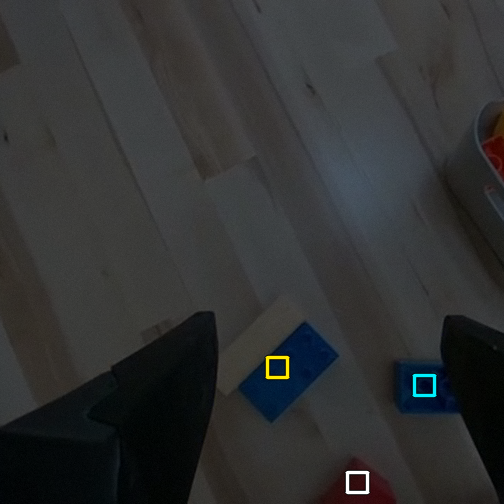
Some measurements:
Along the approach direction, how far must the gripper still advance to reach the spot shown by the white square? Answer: Around 12.2 cm.
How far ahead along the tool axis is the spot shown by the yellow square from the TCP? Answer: Around 16.2 cm.
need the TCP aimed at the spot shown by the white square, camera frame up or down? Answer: Down.
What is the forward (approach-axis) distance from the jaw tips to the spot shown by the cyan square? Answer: Around 15.7 cm.
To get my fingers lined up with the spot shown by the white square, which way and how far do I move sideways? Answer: Right 3.1 cm.
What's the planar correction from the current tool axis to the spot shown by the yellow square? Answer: Left 2.0 cm / down 12.1 cm.
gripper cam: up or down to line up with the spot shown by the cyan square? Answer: Down.
